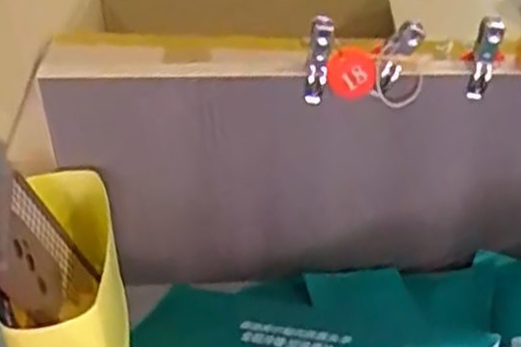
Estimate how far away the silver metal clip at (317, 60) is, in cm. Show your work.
Edge pixels: (325, 15), (312, 105)
Real size ≈ 6.2 cm
Size in the image = √((325 - 312)² + (105 - 15)²) = 91 px
Focal length ≈ 780 px
Distance = focal length × real size / size in the image = 780 × 6.2 / 91 = 53.1 cm
